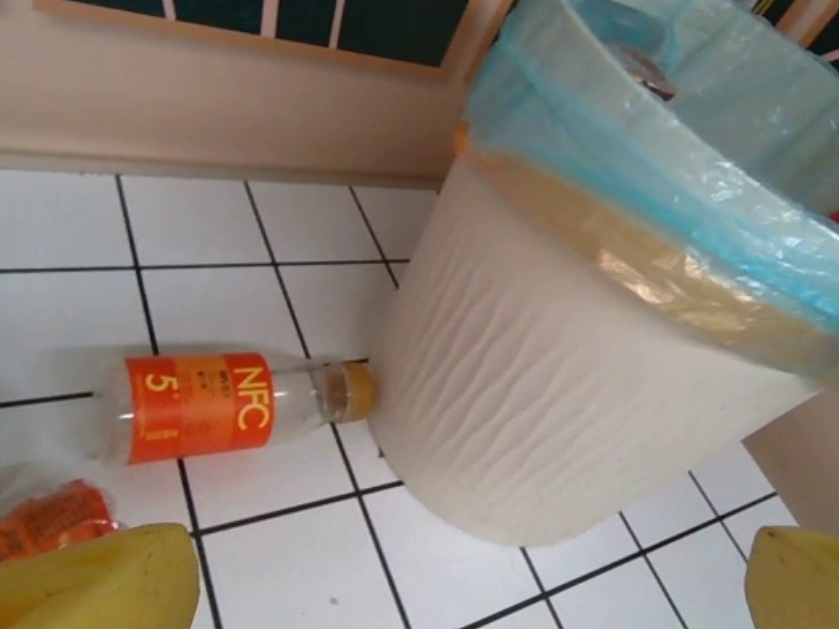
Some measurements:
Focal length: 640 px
Dragging the orange-labelled bottle at [222, 403] to the right in the image: away from the centre or toward the centre?
[A] away from the centre
[B] toward the centre
B

Which side, left or right, should the arm veer to avoid clipping the orange-labelled bottle at [222, 403]?
[A] right
[B] left
A

Which way should the camera pan to push the bin at [579, 387] out of the frame as quickly as possible: left or right?
[A] left
[B] right
A

